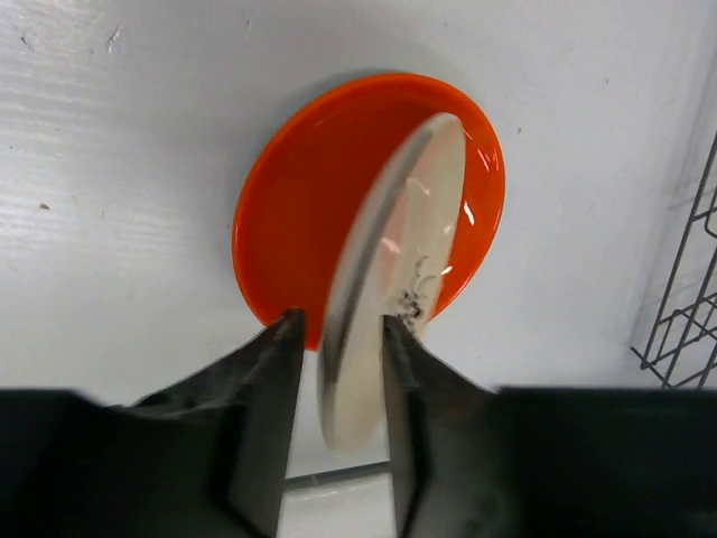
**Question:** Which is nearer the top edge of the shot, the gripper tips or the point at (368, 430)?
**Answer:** the gripper tips

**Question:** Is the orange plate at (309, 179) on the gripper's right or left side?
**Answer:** left

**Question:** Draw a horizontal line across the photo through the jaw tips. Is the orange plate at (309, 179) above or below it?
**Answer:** above

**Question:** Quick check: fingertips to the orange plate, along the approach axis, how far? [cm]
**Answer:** approx. 8.1 centimeters

